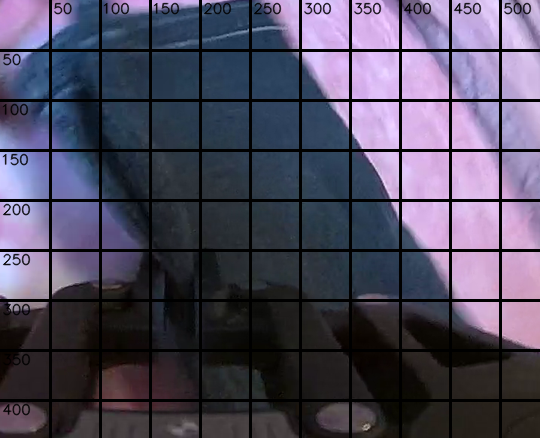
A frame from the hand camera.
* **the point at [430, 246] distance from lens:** 37 cm
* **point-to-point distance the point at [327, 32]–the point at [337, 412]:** 38 cm
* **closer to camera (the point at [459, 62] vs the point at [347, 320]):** the point at [347, 320]
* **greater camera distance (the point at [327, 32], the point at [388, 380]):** the point at [327, 32]
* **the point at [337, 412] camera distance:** 7 cm
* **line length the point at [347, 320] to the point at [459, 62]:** 69 cm
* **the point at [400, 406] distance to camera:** 8 cm
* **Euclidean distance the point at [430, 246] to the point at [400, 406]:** 31 cm
